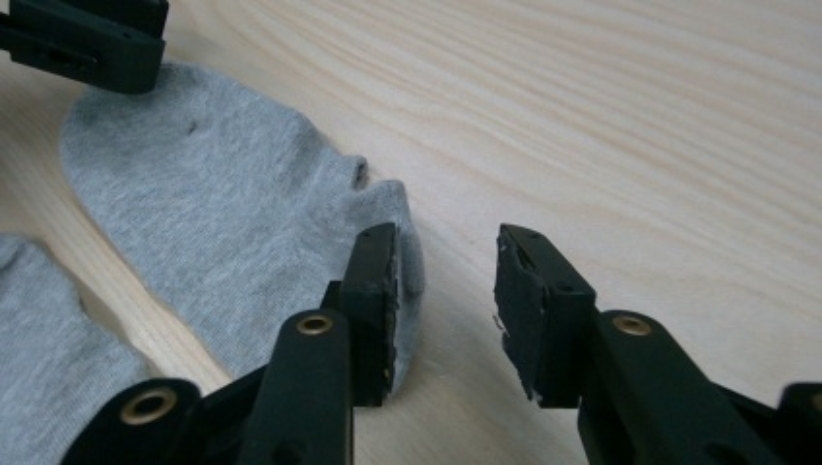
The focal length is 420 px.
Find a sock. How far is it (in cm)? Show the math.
Location: (229, 204)
Opposite edges: (184, 320), (315, 130)
Apparent size = √((315 - 184)² + (320 - 130)²) = 231 px
Physical size ≈ 8.1 cm
Depth = focal length × physical size / apparent size = 420 × 8.1 / 231 = 14.7 cm
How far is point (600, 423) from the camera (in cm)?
6.5
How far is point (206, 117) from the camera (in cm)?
17.5
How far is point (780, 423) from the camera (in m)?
0.054
